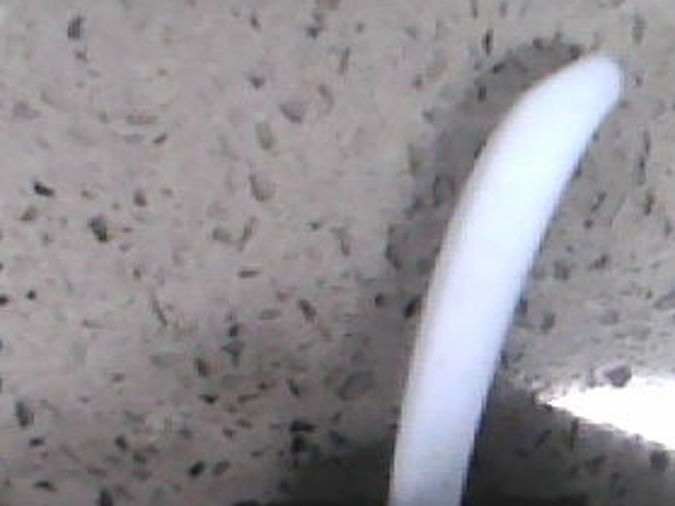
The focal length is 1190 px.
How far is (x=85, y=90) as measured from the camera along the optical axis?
0.137 metres

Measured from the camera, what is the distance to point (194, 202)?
0.449 feet

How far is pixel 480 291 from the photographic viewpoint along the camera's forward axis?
10.9 centimetres

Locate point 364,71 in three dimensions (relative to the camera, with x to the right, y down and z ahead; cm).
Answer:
(0.3, -2.0, 13.5)

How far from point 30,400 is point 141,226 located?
24mm

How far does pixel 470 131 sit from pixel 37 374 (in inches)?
2.22

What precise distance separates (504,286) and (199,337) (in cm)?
4.3

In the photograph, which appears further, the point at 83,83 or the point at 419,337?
the point at 83,83

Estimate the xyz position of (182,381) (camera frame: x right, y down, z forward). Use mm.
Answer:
(-18, 15, 138)

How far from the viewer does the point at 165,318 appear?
0.452 feet

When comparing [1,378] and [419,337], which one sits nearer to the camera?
[419,337]

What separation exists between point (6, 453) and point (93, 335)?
17 millimetres

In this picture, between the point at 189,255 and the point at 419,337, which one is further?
the point at 189,255

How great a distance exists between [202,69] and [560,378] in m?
0.054

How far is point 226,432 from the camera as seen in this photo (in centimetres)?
13.8

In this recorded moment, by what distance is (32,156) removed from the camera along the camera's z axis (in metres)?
0.138

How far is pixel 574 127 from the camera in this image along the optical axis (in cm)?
10.8

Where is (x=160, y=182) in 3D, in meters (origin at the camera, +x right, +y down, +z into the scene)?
(-0.020, -0.008, 0.137)

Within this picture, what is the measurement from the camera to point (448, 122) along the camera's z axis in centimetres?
13.5

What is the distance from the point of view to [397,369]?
0.136 metres

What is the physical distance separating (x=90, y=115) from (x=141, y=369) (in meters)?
0.029
